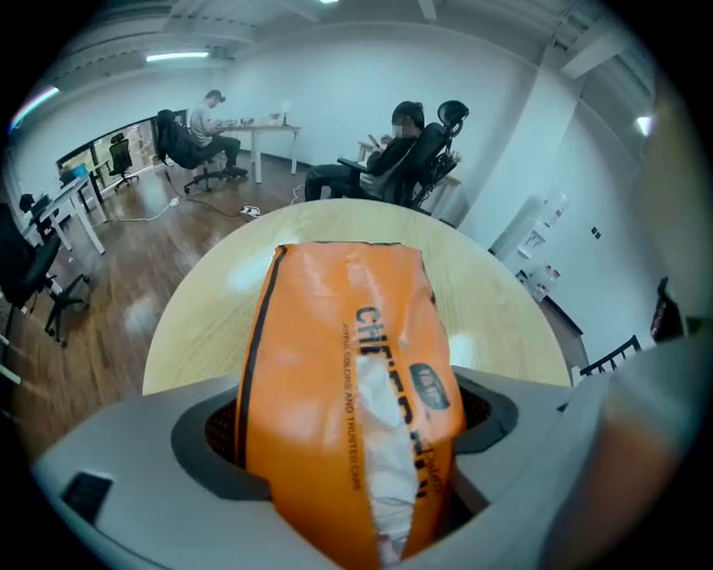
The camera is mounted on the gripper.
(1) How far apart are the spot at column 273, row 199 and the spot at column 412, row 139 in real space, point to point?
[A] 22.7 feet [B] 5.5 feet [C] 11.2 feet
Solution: [B]
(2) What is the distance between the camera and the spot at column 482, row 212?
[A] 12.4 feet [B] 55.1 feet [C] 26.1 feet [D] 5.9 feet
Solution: [D]
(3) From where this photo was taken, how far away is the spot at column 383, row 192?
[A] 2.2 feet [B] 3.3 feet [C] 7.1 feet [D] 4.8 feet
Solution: [B]
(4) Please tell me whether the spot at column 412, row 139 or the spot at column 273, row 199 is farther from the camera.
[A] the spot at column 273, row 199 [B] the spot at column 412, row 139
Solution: [A]
